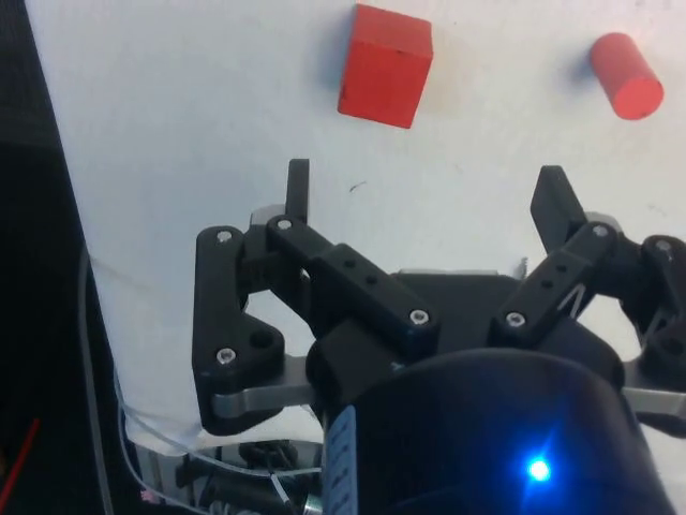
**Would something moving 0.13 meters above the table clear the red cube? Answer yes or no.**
Yes

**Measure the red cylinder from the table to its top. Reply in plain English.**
It's 0.060 meters tall.

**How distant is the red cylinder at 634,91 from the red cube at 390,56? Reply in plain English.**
approx 0.142 meters

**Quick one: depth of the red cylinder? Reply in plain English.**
The depth is 0.379 meters.

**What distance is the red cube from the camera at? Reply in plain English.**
Its depth is about 0.383 meters.

